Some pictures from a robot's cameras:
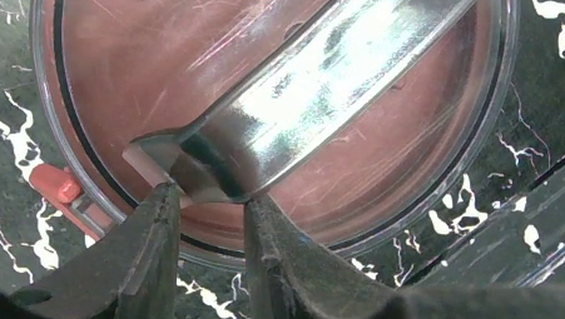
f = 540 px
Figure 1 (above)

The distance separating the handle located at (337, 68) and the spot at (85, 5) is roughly 3 inches.
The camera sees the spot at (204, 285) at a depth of 14 inches.
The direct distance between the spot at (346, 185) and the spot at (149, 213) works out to 3 inches.
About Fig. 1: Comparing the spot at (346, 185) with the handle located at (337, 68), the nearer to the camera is the handle located at (337, 68).
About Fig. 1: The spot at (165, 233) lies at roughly 4 inches from the camera.
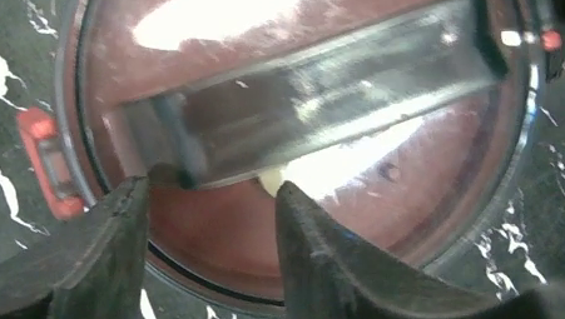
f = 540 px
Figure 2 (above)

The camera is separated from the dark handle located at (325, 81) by 5 inches.
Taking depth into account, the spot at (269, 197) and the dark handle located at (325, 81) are 2 inches apart.
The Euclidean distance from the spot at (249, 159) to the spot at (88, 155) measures 2 inches.
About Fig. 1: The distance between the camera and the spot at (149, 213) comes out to 4 inches.
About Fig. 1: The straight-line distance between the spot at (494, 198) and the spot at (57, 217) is 12 inches.
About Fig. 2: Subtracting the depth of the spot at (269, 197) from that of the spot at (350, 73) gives -1 inch.
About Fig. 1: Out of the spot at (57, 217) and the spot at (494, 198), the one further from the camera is the spot at (494, 198).
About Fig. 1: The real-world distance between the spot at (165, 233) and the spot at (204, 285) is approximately 11 inches.
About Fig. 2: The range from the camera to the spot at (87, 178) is 6 inches.
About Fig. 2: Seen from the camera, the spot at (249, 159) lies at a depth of 5 inches.
